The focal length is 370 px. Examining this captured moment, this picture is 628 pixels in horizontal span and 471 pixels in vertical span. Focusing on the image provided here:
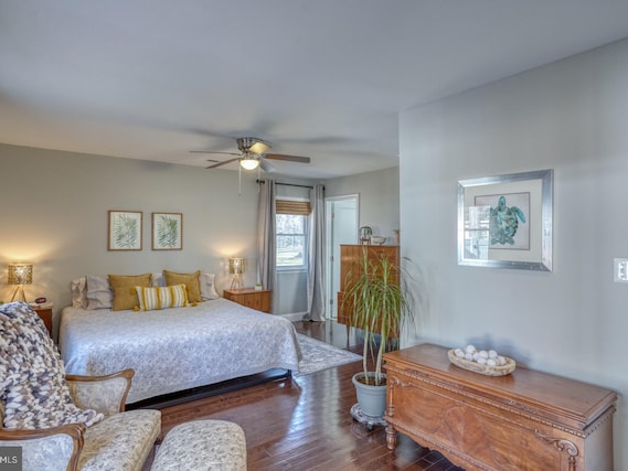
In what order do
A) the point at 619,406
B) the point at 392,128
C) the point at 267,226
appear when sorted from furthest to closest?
the point at 267,226, the point at 392,128, the point at 619,406

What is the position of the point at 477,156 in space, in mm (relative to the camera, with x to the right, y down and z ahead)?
(1145, -559, 2636)

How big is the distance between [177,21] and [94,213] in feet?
12.0

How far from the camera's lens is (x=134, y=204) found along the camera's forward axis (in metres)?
4.92

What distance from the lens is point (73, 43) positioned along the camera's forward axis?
196 centimetres

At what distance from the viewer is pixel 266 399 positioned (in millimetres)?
3334

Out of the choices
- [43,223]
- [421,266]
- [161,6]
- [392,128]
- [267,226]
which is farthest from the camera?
[267,226]

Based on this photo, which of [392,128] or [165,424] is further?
[392,128]

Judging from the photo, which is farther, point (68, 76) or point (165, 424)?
point (165, 424)

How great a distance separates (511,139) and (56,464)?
3023mm

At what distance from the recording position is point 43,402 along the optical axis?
1801 mm

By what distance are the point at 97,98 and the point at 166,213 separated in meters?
2.57

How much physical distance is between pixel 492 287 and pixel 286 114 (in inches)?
82.9

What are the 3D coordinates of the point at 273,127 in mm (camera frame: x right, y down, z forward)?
(-397, -1041, 3526)

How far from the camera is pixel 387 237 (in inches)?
221

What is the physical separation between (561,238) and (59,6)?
2.90 m

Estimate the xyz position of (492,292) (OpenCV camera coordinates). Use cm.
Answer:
(120, 39, 253)

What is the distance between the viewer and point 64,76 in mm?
2355

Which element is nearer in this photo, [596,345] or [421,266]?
[596,345]

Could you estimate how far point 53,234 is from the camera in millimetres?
4359

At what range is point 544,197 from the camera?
7.56ft

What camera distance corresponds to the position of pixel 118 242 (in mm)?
4786

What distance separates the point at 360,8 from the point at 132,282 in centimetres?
405
